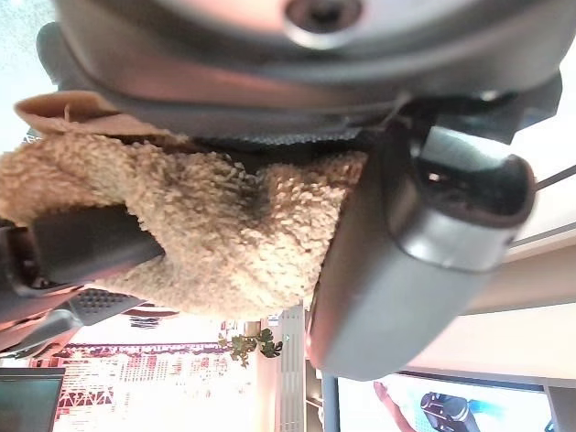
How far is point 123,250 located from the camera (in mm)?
87

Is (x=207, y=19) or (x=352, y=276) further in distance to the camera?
(x=352, y=276)

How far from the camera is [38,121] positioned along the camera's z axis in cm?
9.1

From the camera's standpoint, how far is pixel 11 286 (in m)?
0.081

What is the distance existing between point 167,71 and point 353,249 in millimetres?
58

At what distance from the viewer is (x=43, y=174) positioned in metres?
0.088

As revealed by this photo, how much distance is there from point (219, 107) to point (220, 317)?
64 millimetres

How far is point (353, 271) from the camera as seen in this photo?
0.244ft

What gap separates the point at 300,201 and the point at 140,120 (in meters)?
0.044

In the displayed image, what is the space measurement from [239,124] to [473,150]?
53mm

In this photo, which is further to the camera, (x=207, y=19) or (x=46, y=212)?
(x=46, y=212)

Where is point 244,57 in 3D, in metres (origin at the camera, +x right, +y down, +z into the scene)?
(-0.008, -0.029, 0.053)

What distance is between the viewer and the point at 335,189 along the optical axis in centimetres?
7.7

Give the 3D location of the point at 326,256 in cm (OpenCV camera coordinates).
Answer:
(1.2, 1.2, 8.2)

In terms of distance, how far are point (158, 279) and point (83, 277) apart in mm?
22

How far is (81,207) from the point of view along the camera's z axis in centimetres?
8.8

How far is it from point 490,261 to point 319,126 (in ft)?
0.165

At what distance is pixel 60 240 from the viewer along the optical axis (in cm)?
8.5

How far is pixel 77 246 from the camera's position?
0.281 ft

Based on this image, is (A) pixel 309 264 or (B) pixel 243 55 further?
(A) pixel 309 264

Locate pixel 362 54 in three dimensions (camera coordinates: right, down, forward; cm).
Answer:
(1.4, -3.0, 5.2)
